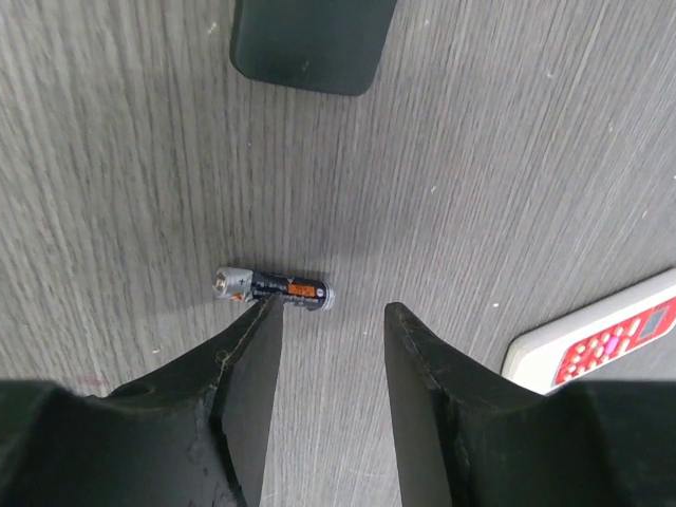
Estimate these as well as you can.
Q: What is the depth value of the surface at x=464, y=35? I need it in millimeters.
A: 131
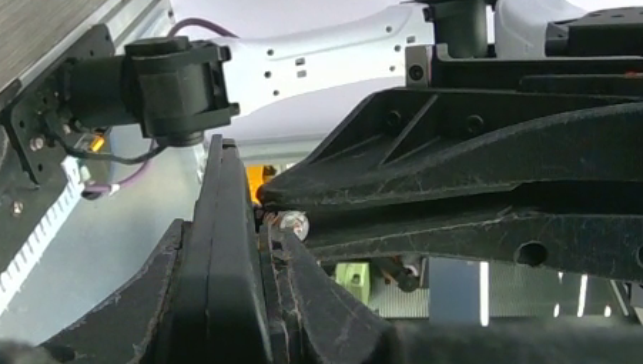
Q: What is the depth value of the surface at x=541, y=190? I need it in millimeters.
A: 196
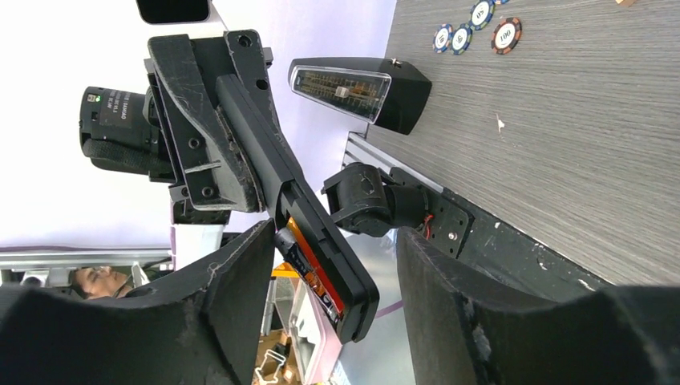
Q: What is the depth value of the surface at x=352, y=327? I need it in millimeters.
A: 116
